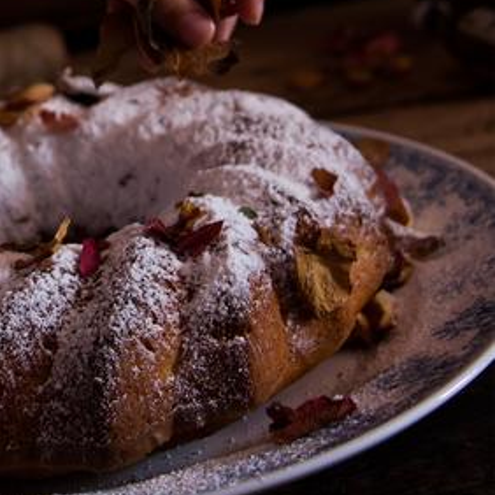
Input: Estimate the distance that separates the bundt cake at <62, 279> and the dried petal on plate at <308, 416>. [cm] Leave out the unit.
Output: 10.2
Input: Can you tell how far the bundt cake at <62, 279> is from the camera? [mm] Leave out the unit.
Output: 865
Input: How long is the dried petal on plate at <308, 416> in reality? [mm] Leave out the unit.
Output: 32
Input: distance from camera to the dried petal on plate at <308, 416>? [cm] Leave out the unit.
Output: 84.1
